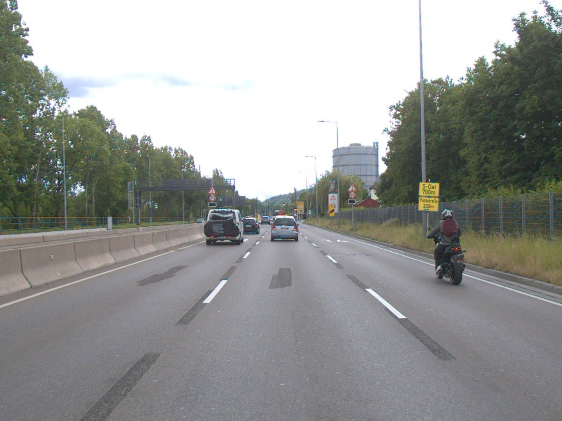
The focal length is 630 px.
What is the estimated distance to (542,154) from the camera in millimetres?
34106

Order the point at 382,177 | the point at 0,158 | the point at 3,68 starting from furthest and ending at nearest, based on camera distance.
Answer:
the point at 382,177 → the point at 0,158 → the point at 3,68

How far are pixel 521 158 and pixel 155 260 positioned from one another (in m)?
25.2

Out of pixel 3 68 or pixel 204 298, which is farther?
pixel 3 68

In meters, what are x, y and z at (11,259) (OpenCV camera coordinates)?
(-5.33, 0.93, 12.71)

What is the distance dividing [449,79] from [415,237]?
41.7 metres

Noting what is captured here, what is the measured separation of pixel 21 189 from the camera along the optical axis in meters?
67.7

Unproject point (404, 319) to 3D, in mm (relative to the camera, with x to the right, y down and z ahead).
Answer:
(1845, 1559, 9370)

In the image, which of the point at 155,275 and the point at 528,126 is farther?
the point at 528,126

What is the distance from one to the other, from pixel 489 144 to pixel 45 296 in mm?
33162

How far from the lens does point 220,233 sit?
32353 millimetres

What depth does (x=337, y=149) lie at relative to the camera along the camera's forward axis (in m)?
68.0

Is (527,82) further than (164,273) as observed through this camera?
Yes

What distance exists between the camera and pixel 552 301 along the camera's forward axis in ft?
37.8

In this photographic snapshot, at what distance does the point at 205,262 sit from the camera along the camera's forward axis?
20.9 m

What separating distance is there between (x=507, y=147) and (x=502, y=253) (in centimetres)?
2255

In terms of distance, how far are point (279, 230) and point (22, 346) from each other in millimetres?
31969

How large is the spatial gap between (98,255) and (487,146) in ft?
96.7

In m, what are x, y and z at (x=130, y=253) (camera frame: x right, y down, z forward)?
(-5.29, 1.43, 22.36)

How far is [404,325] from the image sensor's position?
9097 mm

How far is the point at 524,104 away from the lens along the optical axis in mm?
34521

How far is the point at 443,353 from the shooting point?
6989 mm

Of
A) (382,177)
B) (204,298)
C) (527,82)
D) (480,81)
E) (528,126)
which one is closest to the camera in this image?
(204,298)
